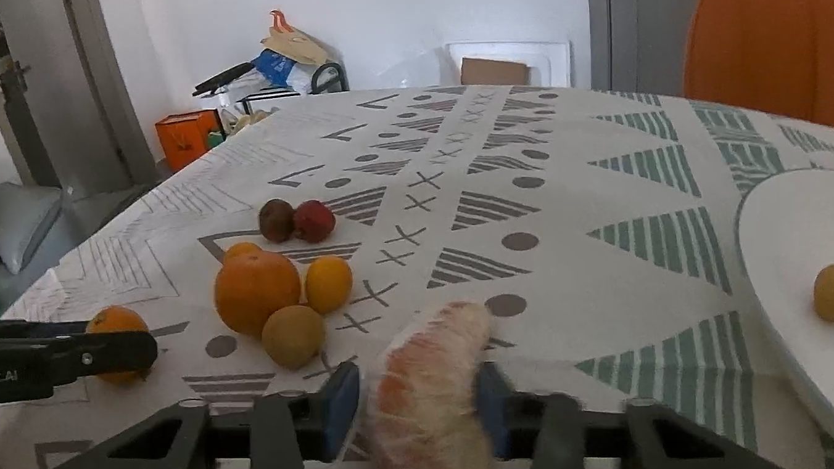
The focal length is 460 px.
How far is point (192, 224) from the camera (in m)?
0.308
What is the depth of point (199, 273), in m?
0.257
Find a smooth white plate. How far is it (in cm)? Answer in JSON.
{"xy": [800, 222], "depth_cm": 17.1}
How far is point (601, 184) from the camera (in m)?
0.261
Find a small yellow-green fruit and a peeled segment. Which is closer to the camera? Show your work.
Small yellow-green fruit: at (293, 333), depth ≈ 18.0 cm
Peeled segment: at (427, 436), depth ≈ 11.1 cm
Compare the depths: 11.1 < 18.0
Closer to the camera: peeled segment
